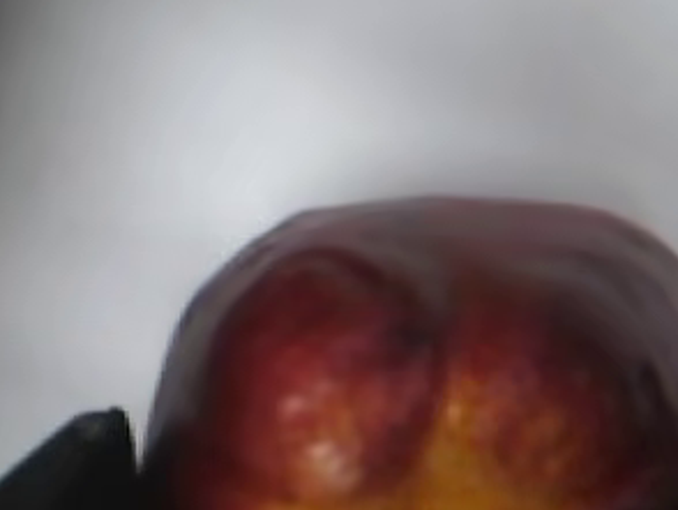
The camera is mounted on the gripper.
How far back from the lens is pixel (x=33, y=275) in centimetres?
Estimated at 17.9 cm.
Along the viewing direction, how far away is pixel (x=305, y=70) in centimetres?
Maybe 17.4 cm.
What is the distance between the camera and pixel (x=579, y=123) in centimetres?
That's 17.4 cm.
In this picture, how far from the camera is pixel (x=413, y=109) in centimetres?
The camera is 17.4 cm from pixel (x=413, y=109).
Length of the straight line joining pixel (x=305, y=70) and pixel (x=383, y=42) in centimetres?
roughly 1.3 cm
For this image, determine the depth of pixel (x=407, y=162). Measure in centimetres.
I'd say 17.4 cm.
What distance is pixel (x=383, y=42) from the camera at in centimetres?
The camera is 17.3 cm from pixel (x=383, y=42).
